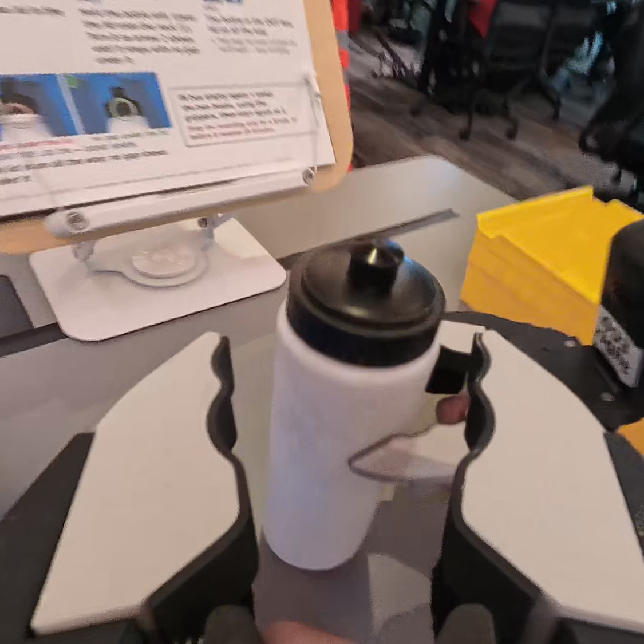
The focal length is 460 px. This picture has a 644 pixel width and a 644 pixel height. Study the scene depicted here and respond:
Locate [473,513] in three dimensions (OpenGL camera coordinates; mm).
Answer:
(24, -30, -69)

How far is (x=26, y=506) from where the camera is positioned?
0.07 meters

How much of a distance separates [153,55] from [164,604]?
0.39 m

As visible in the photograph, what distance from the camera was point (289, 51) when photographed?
42.3 centimetres

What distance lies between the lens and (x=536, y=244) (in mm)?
564

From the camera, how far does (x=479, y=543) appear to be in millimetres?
63

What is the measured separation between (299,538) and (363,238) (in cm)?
43.4

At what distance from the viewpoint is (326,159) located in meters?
0.45

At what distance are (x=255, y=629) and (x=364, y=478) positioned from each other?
0.565 feet

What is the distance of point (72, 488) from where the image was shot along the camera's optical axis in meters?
0.08

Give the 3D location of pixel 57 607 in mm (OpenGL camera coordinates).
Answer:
(-34, -38, -60)

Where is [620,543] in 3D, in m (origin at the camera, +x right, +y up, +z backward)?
(0.044, -0.033, -0.062)

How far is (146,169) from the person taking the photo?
36.3cm

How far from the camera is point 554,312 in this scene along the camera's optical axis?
42.2 centimetres

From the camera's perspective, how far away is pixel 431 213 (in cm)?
68.9
